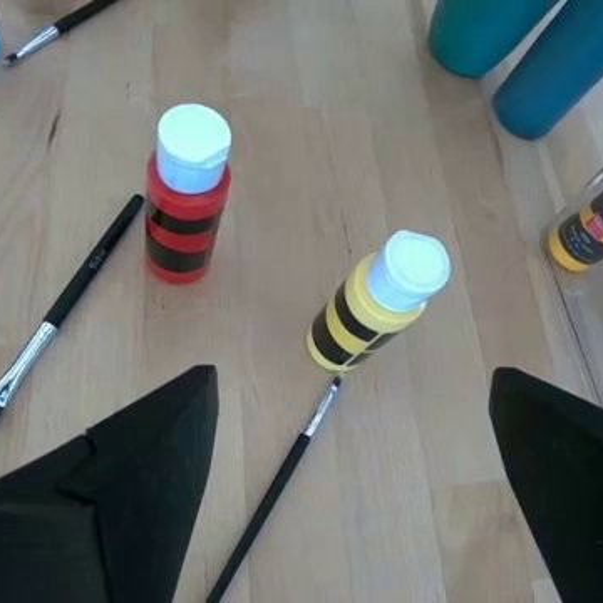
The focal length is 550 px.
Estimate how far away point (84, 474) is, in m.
0.063
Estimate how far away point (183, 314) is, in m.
0.275
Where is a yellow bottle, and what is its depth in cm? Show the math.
Position in the image: (384, 293)
Edges: (352, 275), (405, 329)
Span in pixels = √((405 − 352)² + (329 − 275)²) = 76 px
Real span ≈ 3.1 cm
Distance = focal length × real span ÷ span in pixels = 550 × 3.1 ÷ 76 = 22.4 cm
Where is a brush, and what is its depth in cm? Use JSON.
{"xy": [302, 443], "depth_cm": 26.1}
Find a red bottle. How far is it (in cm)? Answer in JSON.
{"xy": [186, 164], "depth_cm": 19.8}
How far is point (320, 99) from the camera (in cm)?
35.8
